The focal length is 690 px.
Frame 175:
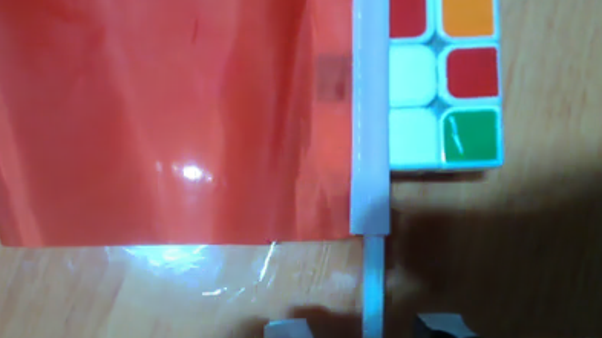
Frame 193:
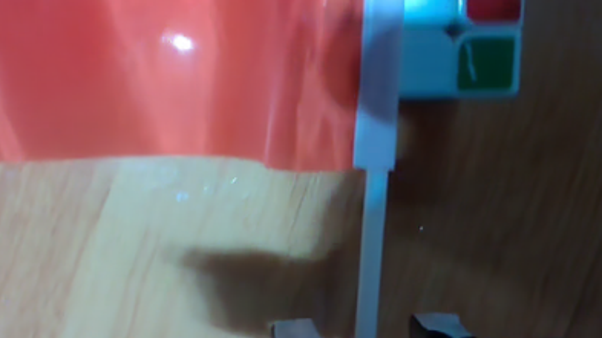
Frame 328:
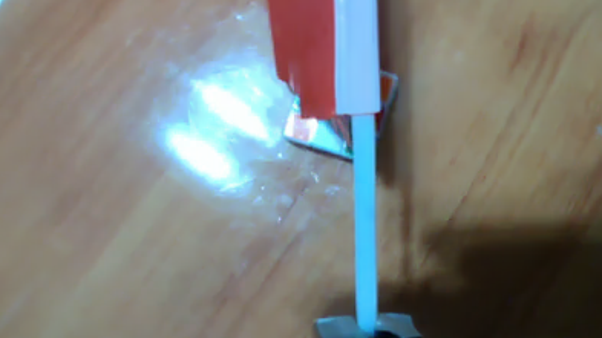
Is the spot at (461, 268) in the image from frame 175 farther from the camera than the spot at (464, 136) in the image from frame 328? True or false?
false
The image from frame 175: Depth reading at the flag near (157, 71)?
245 mm
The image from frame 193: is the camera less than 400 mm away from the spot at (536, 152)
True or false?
true
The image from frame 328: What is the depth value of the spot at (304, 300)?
471 mm
